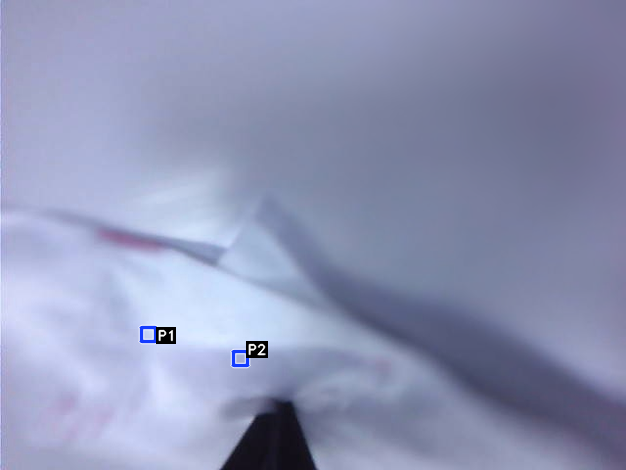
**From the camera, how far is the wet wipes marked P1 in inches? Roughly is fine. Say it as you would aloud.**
four inches

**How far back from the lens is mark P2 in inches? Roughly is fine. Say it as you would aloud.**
four inches

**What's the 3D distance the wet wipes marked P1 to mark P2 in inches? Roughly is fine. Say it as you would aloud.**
one inch

